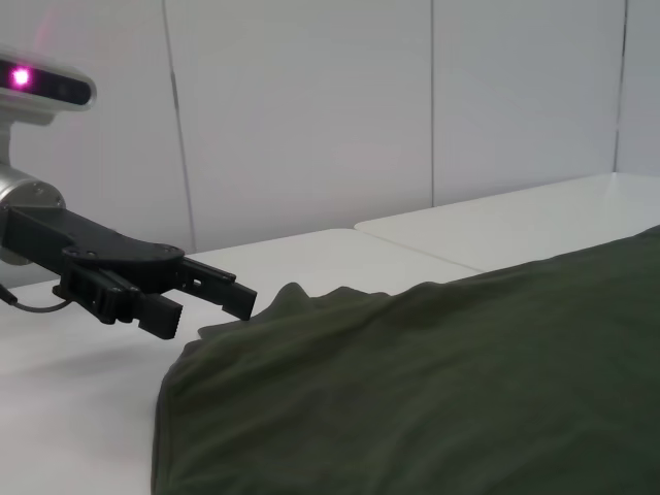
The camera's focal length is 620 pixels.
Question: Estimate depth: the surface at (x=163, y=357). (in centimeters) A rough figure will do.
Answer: 51 cm

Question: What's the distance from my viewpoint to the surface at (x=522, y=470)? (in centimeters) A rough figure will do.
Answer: 33 cm

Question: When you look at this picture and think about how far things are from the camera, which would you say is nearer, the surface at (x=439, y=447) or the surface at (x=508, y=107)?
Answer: The surface at (x=439, y=447)

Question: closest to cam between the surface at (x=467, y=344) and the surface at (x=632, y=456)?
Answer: The surface at (x=632, y=456)

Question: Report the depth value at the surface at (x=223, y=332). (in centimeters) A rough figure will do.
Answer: 54 cm

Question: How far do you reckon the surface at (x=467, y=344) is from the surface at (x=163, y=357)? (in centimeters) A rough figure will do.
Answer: 24 cm

